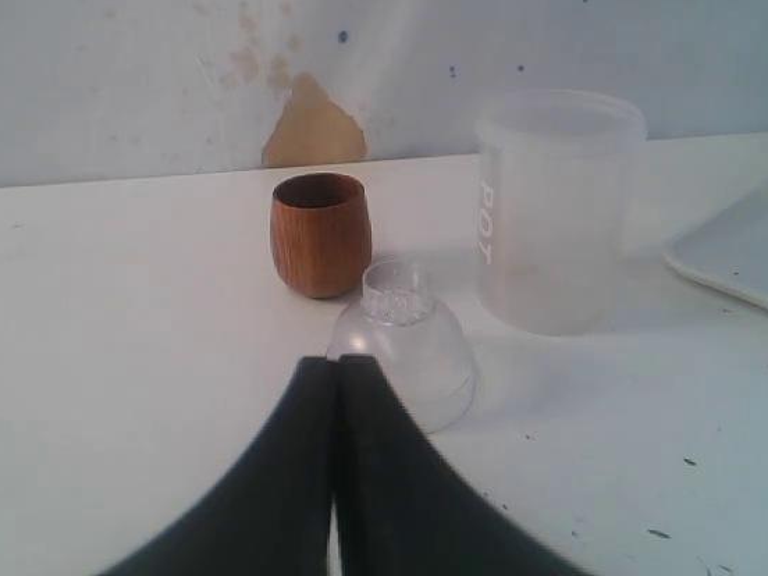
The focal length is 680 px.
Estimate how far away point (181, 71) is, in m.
0.709
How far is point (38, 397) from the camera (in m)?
0.425
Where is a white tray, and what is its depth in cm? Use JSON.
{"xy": [731, 249], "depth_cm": 53.4}
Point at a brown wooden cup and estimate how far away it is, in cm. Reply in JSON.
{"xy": [323, 233], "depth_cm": 47.2}
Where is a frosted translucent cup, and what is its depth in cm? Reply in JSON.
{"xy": [560, 206], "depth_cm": 41.4}
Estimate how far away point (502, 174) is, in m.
0.425
